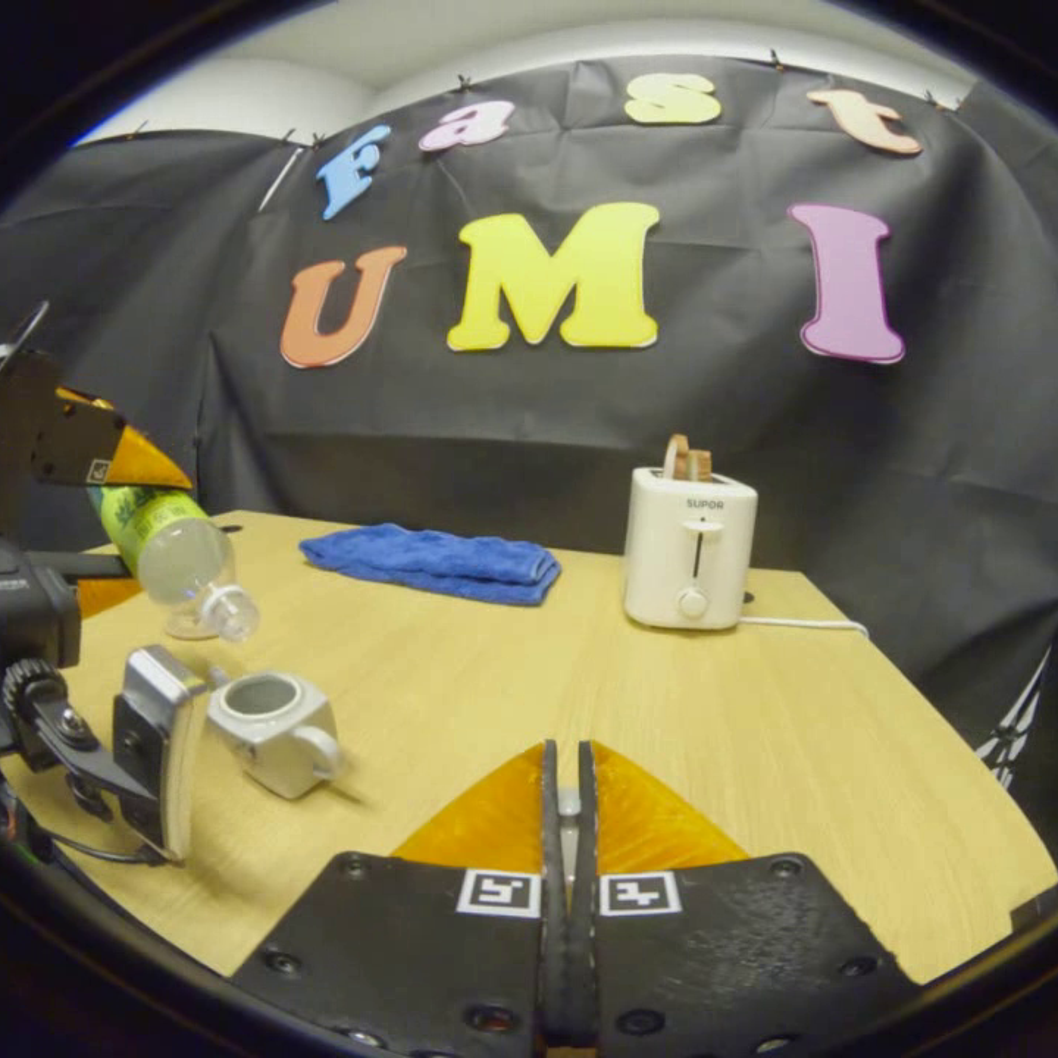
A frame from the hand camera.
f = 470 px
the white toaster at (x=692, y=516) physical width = 125 mm.
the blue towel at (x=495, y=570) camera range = 550 mm.
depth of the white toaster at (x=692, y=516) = 433 mm.
